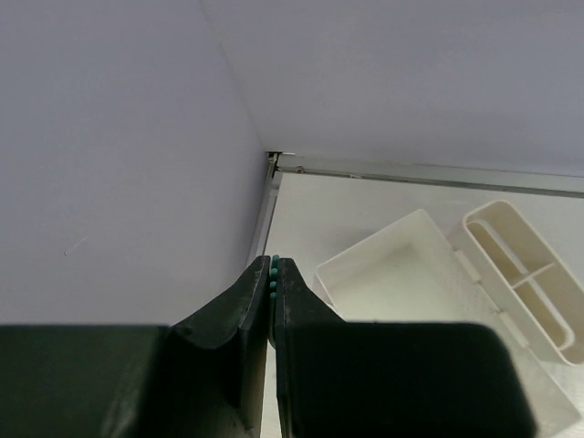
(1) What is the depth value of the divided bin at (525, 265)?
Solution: about 27.0 centimetres
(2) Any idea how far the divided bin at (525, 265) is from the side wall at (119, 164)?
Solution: about 30.7 centimetres
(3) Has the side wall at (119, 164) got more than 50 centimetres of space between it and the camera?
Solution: no
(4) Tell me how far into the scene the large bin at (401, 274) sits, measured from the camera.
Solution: about 41.0 centimetres
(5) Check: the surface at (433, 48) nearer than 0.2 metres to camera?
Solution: no
